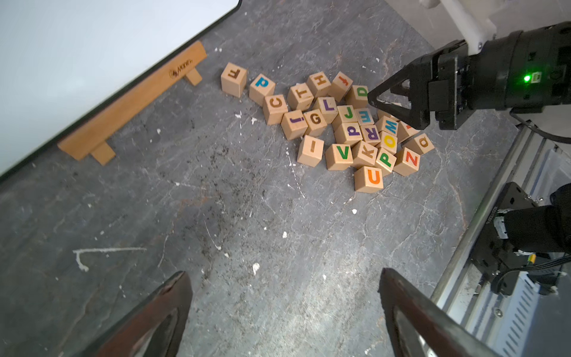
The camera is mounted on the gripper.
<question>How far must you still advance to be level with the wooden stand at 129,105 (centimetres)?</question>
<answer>17.0</answer>
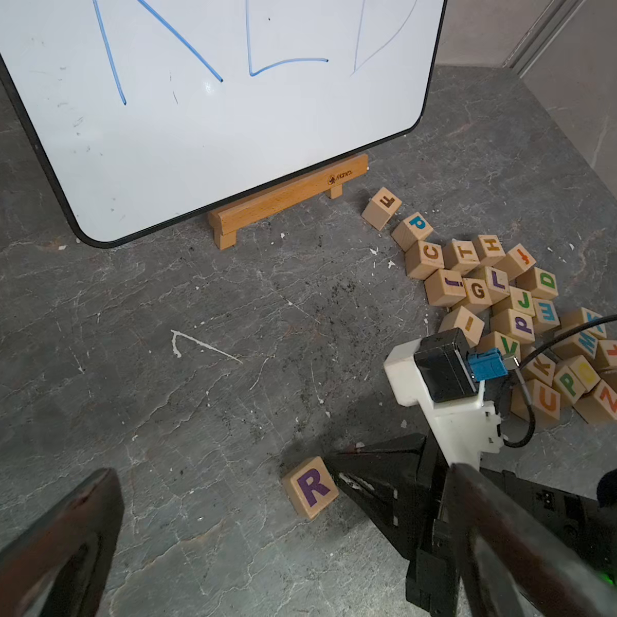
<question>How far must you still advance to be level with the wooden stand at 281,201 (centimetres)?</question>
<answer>27.8</answer>
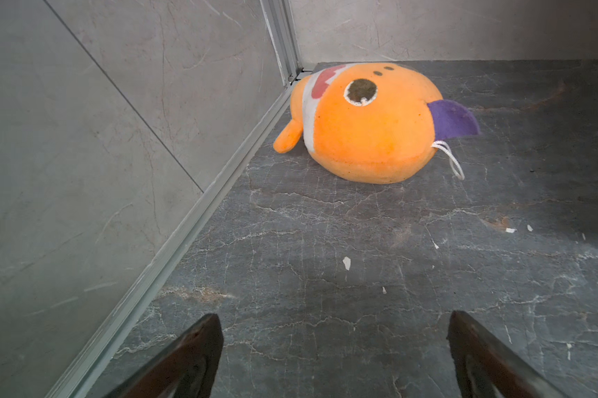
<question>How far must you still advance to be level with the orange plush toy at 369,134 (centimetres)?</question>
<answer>10.0</answer>
